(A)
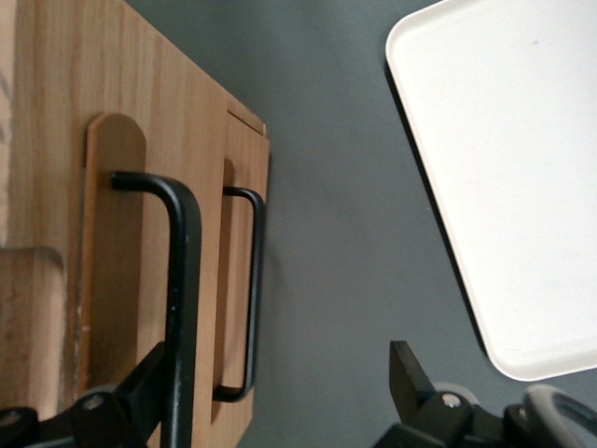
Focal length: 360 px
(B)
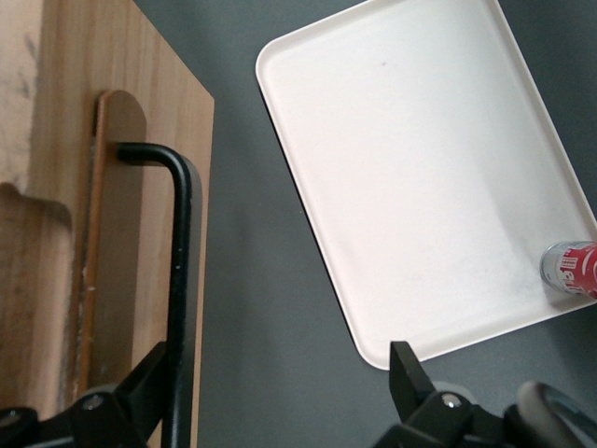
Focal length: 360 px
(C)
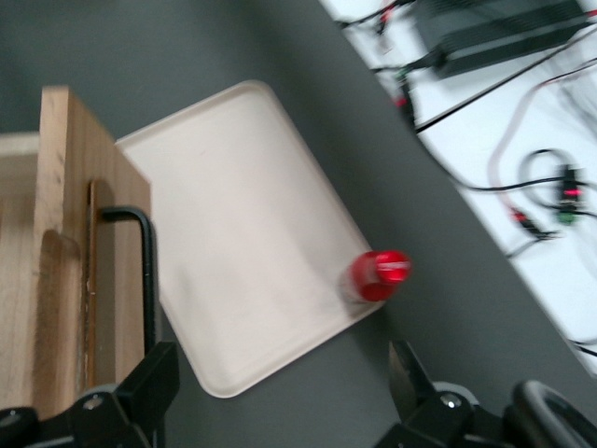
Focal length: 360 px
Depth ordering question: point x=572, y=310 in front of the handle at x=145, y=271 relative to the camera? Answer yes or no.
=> No
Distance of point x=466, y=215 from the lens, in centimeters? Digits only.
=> 51.4
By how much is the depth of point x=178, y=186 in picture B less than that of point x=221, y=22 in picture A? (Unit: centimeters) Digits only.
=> 27.1
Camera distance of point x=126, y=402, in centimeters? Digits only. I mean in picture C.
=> 10.4
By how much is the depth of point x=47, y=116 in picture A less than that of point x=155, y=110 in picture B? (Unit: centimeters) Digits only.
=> 6.7
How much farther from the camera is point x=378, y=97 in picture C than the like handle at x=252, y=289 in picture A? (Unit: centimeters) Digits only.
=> 27.0
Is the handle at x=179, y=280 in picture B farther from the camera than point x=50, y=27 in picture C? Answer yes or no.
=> No
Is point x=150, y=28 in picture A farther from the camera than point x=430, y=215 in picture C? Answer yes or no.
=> No
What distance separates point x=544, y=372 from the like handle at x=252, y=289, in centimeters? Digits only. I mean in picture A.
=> 31.0
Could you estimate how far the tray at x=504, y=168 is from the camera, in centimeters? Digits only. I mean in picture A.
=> 35.8
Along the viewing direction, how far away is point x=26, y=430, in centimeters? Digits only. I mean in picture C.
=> 8.9
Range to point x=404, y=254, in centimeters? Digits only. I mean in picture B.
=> 38.8
